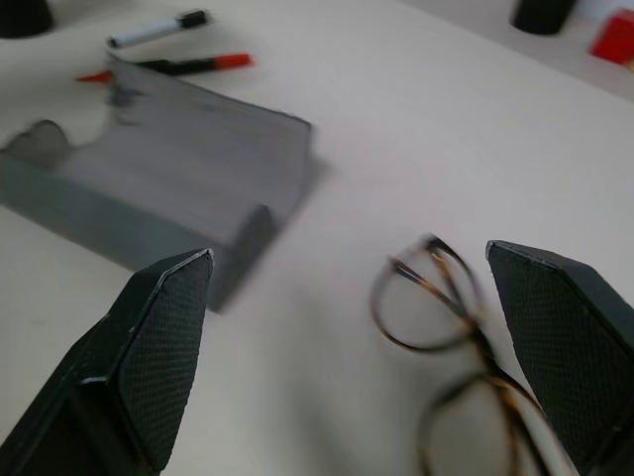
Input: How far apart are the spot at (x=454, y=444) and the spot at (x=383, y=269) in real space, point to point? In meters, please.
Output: The straight-line distance between the spot at (x=454, y=444) and the spot at (x=383, y=269) is 0.080 meters.
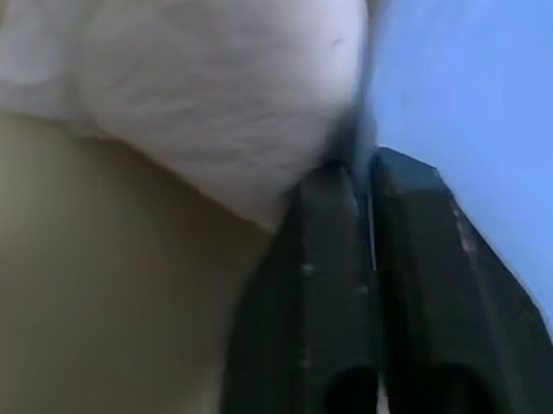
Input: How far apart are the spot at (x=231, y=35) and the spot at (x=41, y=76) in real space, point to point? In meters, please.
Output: The straight-line distance between the spot at (x=231, y=35) and the spot at (x=41, y=76) is 0.025 meters.
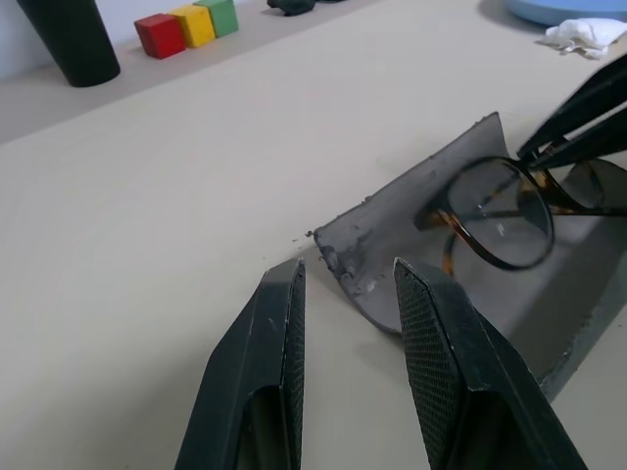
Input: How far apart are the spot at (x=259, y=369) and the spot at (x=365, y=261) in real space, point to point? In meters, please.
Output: The straight-line distance between the spot at (x=259, y=369) and the spot at (x=365, y=261) is 0.129 meters.
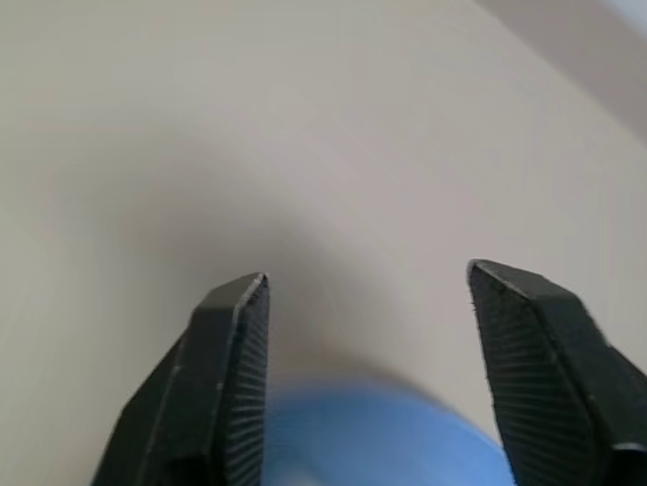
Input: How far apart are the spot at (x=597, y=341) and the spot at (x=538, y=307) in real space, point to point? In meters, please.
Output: The straight-line distance between the spot at (x=597, y=341) and the spot at (x=538, y=307) is 0.009 meters.
